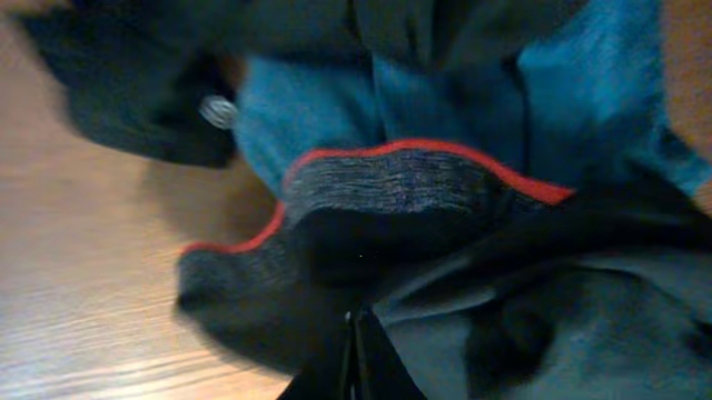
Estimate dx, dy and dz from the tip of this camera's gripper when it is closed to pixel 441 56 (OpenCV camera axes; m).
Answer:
(0.037, -0.095, 0.057)

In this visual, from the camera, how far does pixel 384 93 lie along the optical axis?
0.180 metres

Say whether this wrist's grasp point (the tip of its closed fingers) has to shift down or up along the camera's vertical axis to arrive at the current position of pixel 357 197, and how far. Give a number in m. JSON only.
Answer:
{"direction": "up", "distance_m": 0.036}

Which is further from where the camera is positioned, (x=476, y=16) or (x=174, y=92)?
(x=174, y=92)

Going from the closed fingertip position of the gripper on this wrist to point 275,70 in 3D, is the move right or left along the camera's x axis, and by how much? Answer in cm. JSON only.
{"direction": "left", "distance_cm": 4.0}

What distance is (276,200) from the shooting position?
0.243 metres

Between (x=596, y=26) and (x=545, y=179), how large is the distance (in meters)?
0.085

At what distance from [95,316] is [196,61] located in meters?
0.194

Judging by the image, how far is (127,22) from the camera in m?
0.168

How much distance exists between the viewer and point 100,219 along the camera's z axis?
24.0cm

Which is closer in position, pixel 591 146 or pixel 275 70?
pixel 275 70

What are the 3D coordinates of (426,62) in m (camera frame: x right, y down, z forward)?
(0.032, -0.060, 0.157)

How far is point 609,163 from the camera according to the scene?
22.3cm

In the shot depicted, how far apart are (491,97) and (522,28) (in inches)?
1.98

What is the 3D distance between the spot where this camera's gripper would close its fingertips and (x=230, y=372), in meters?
0.217

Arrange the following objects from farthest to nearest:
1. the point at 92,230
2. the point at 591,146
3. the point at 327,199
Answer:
the point at 92,230, the point at 591,146, the point at 327,199

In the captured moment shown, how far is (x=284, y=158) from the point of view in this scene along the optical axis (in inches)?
7.88

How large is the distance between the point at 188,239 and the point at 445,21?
0.206 m

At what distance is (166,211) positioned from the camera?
24.1 cm

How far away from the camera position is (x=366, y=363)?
65 mm

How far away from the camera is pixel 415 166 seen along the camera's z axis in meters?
0.164

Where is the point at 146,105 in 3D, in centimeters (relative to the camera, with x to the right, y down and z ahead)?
(-11.7, -5.3, 20.3)

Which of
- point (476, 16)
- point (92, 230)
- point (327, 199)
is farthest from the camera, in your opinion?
point (92, 230)

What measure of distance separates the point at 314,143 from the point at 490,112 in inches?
3.81

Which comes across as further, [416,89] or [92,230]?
[92,230]

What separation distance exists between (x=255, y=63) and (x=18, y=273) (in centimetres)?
22.2

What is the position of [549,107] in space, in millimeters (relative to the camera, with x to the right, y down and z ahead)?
(110, -51, 201)
